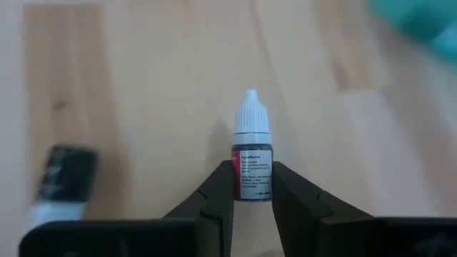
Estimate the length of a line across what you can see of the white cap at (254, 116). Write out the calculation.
Physical size ≈ 1.4 cm
Edges: (236, 117), (267, 116)
Size in pixels = √((267 − 236)² + (117 − 116)²) = 31 px
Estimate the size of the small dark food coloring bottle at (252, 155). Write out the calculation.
Physical size ≈ 4.8 cm
Edges: (252, 90), (252, 200)
Size in pixels = 200 − 90 = 110 px
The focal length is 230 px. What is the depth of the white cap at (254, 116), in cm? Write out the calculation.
Distance = focal length × physical size / size in pixels = 230 × 1.4 / 31 = 10.4 cm
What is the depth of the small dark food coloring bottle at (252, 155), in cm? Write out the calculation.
Distance = focal length × physical size / size in pixels = 230 × 4.8 / 110 = 10.0 cm
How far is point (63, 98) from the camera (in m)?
0.117
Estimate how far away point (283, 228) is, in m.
0.084
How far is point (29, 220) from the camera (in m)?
0.102
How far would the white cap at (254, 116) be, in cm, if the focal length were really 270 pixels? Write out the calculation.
Distance = focal length × physical size / size in pixels = 270 × 1.4 / 31 = 12.2 cm
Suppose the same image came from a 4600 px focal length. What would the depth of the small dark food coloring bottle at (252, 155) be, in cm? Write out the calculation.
Distance = focal length × physical size / size in pixels = 4600 × 4.8 / 110 = 200.7 cm
